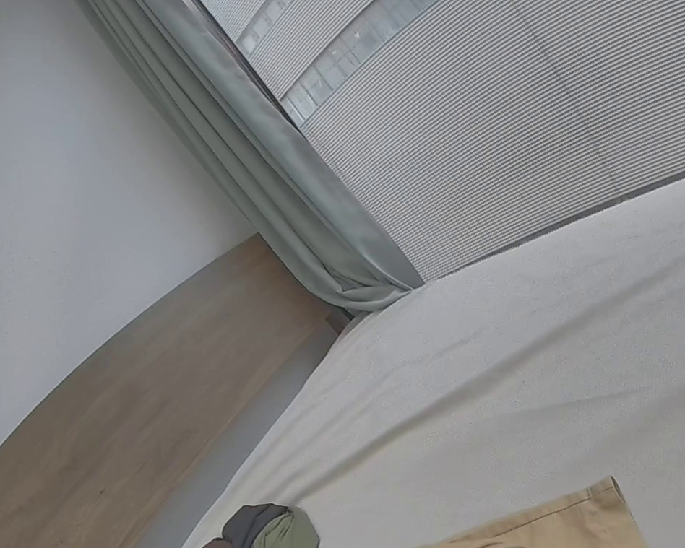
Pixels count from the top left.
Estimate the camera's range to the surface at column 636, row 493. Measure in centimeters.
The camera is 19.6 centimeters from the surface at column 636, row 493.
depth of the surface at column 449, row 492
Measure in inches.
13.9 inches, roughly.
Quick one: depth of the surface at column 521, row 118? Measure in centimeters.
94.6 centimeters, roughly.
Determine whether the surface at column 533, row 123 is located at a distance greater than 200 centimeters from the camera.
nope
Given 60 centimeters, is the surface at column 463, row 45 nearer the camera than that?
nope
